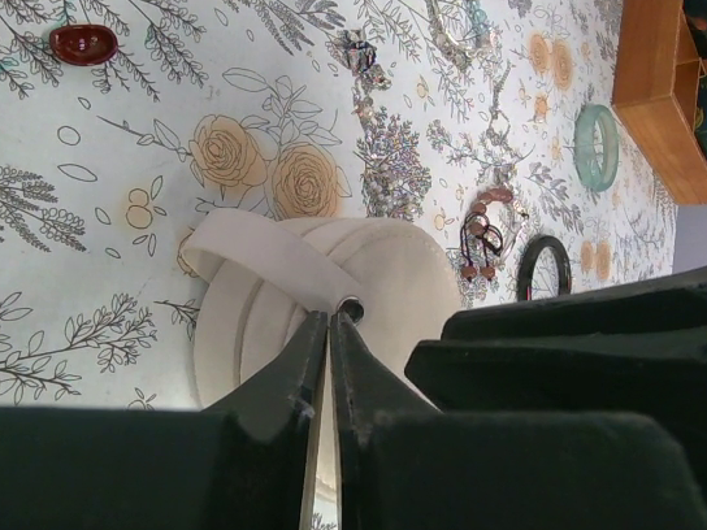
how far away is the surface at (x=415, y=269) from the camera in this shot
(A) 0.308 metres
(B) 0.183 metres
B
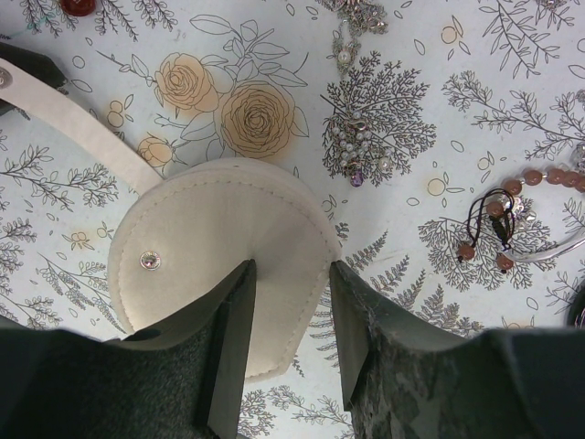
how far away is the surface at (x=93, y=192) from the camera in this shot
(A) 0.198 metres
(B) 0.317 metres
A
